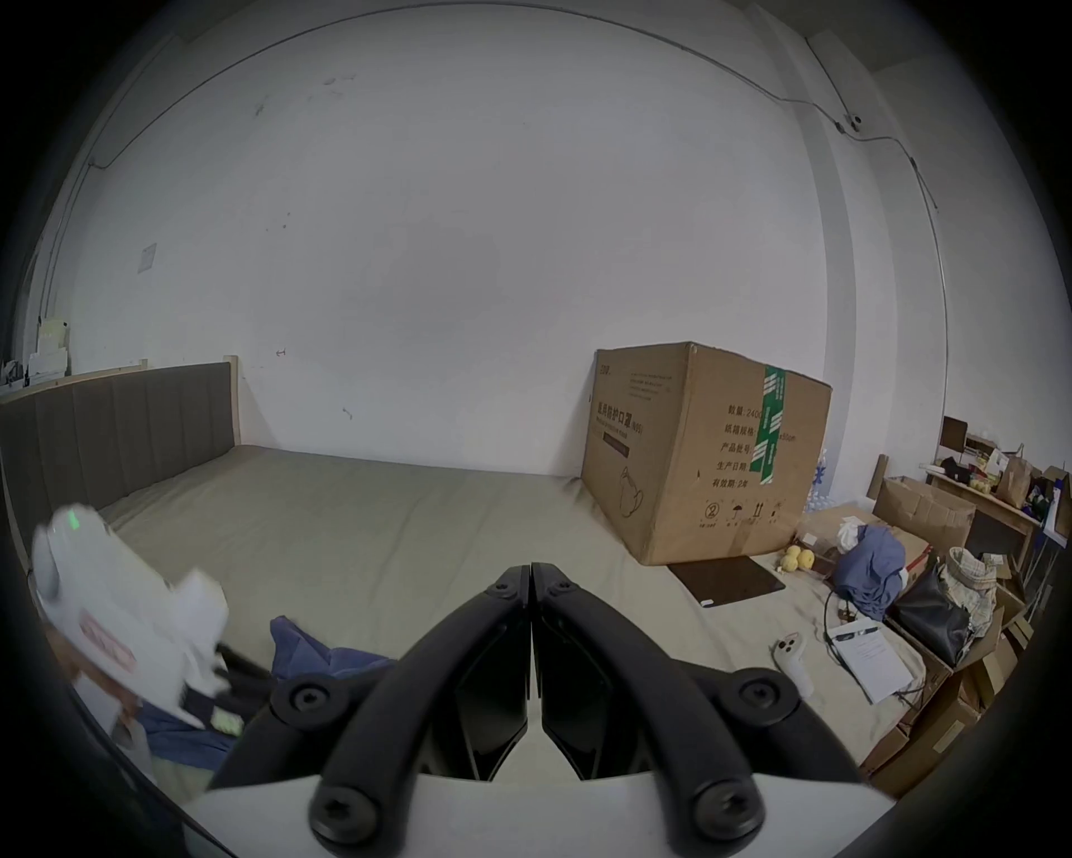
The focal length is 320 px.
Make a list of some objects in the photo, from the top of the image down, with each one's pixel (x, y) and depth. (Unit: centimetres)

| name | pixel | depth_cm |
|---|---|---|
| large cardboard box | [694, 452] | 60.7 |
| dark brown flat board | [724, 581] | 58.4 |

